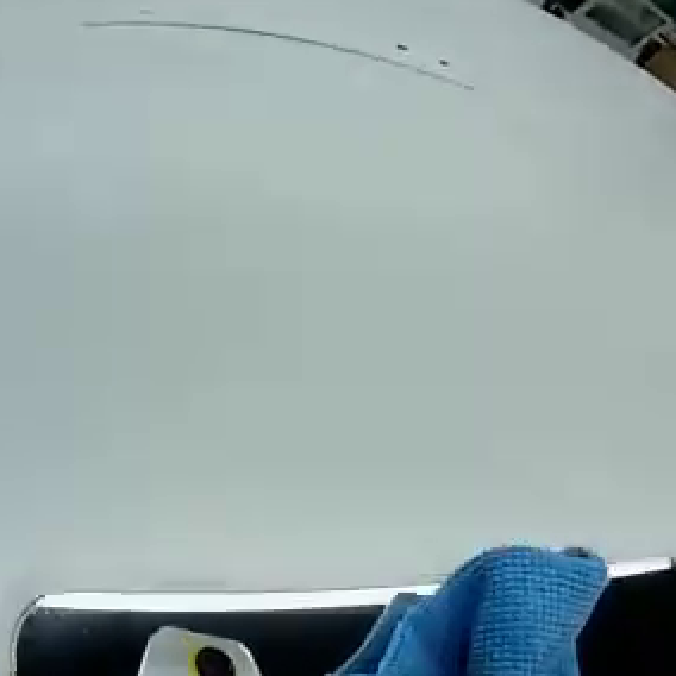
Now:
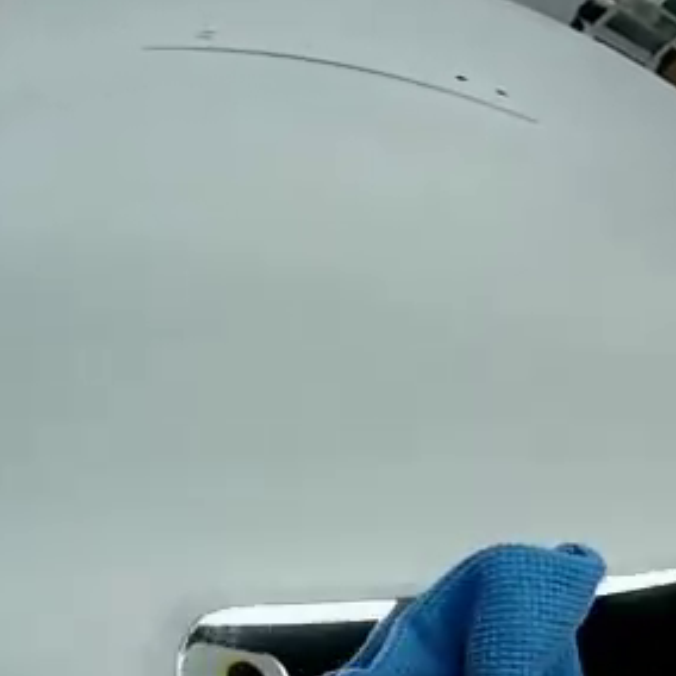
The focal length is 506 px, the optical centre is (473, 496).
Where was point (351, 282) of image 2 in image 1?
[250, 255]
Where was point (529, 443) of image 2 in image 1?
[431, 428]
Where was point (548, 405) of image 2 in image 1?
[458, 386]
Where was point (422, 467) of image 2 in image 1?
[303, 453]
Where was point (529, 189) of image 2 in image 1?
[467, 161]
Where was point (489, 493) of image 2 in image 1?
[378, 483]
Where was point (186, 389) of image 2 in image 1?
[68, 372]
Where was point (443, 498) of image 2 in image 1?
[325, 488]
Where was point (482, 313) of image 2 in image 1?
[392, 286]
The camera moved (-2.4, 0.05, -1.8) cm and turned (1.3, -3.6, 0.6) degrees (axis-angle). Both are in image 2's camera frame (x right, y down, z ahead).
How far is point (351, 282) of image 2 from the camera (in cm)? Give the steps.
Match in image 1: (250, 255)
Lens distortion: too large to triangulate
Depth ≈ 17.8 cm
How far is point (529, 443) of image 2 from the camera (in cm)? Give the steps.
Match in image 1: (431, 428)
Lens distortion: small
Corrected for the turn = (431, 428) rotated by (-1.3, 3.6, -0.6) degrees = (462, 440)
Shift in x = 462 - 529 = -67 px
Pixels from centre = 462 - 473 = -11 px
Depth = (focal length × move right - pixels from centre × move ahead) / shift = (506 × (-2.4) - (-11) × (-1.8)) / (-67) = (-1214.4 - 19.8) / (-67) = -1234.2 / (-67) = 18.4 cm
